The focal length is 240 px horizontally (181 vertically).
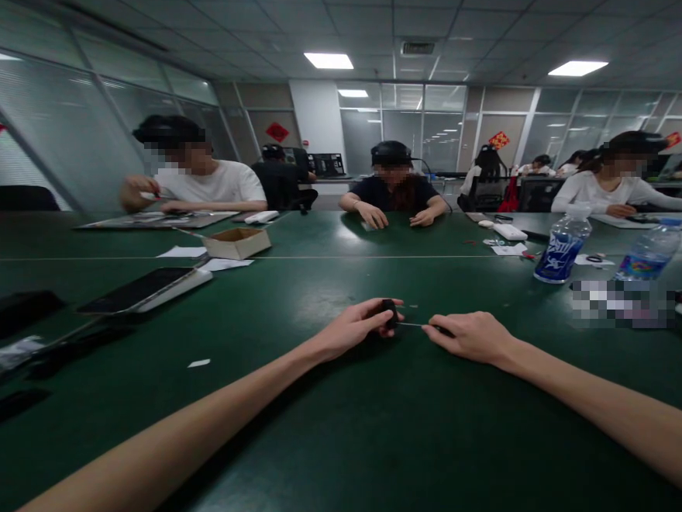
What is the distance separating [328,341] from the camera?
31.0 centimetres

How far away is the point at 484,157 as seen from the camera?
2.131m

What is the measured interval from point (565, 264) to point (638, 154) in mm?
1266

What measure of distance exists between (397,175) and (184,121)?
2.864ft

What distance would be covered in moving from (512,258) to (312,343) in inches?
23.50

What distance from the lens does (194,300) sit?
59.5cm

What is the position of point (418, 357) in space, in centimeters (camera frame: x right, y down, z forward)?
(10.4, 18.3, 31.2)

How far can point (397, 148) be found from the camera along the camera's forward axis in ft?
3.322

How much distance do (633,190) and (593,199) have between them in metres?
0.219

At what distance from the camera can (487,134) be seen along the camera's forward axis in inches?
196.18

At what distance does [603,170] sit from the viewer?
934mm

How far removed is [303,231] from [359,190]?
1.494 feet

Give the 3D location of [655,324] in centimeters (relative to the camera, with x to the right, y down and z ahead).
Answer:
(68.1, 20.3, 36.2)

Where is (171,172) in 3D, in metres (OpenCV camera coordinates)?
(-0.862, -0.587, 1.582)

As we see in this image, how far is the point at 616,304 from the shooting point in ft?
1.404

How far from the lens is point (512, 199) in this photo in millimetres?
2010

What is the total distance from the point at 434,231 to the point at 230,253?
654 millimetres

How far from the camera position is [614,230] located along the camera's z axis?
0.743 m
